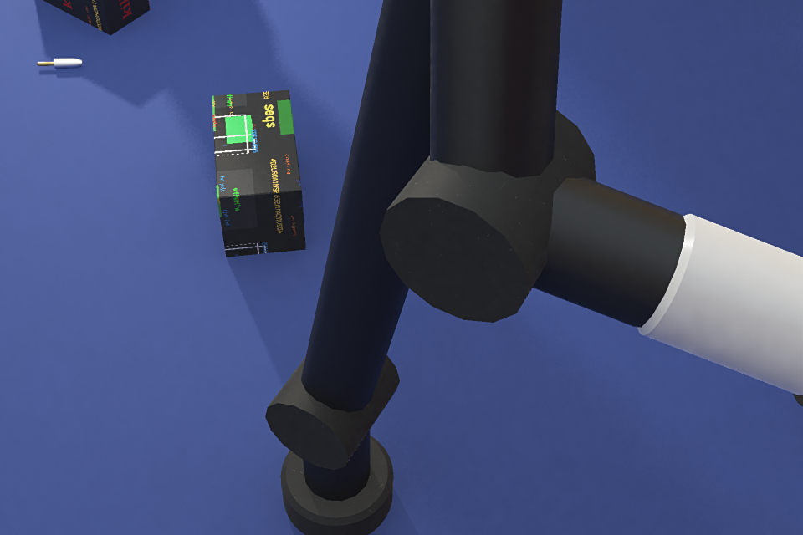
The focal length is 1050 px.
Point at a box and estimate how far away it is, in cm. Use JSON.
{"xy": [258, 174], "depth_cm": 88.6}
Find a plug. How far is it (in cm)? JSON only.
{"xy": [63, 63], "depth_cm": 108.4}
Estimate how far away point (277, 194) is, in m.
0.874
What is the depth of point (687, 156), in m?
1.023
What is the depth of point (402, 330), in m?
0.873
